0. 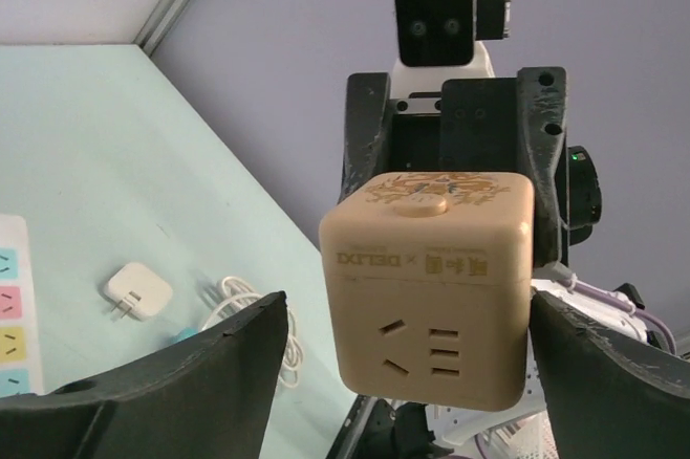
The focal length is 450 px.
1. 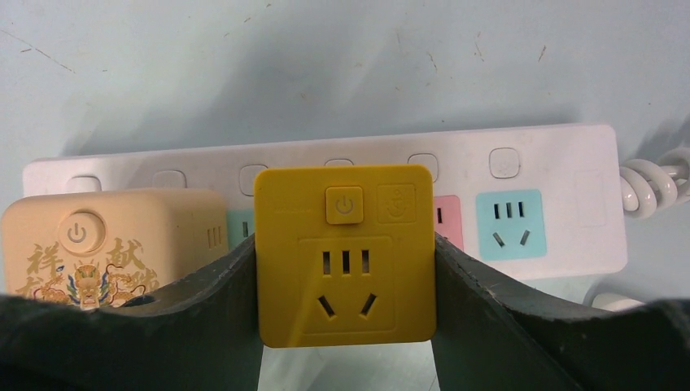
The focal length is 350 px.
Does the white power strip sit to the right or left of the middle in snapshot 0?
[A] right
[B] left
[B] left
